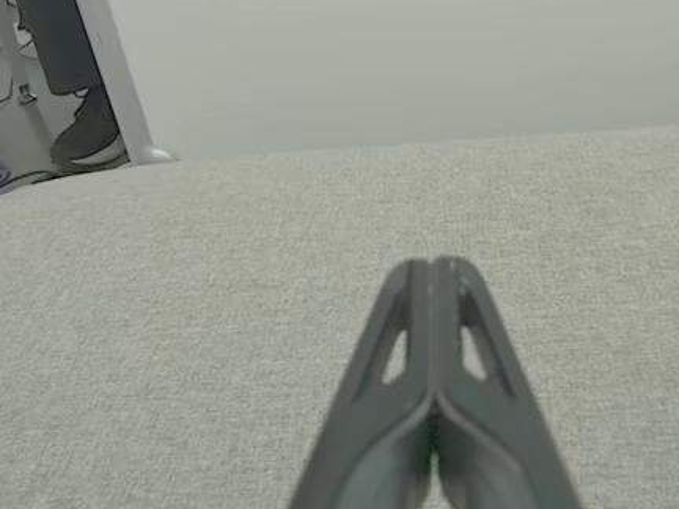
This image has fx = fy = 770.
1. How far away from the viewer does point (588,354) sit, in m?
0.29 m.
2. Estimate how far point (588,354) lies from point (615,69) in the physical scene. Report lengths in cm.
46 cm.
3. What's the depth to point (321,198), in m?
0.43 m.
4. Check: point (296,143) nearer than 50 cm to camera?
No.
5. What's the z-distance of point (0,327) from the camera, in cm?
38 cm.
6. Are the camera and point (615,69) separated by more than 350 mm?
Yes.
